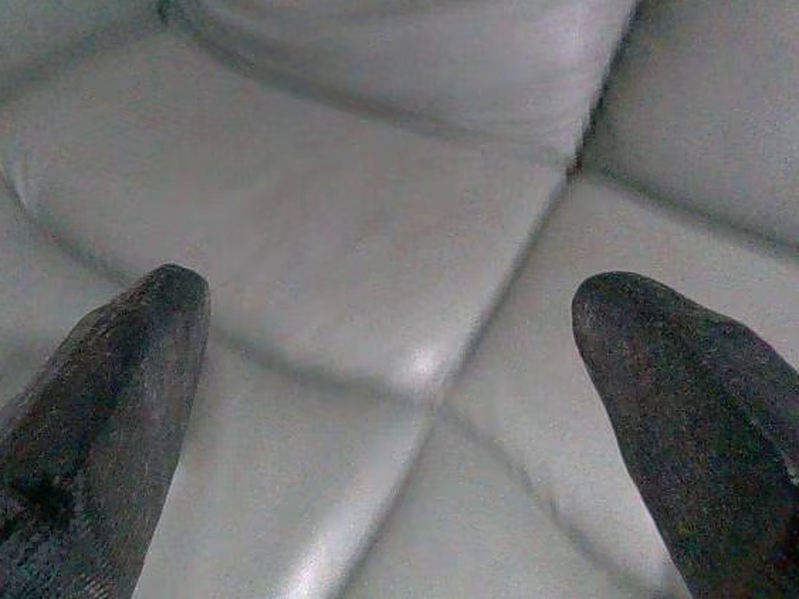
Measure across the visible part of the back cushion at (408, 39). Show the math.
Actual size ≈ 39.6 cm
Edge pixels: (202, 39), (616, 39)
Apparent size = 616 - 202 = 414 px
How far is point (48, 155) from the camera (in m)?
0.51
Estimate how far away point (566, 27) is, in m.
0.50
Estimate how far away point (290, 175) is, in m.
0.50
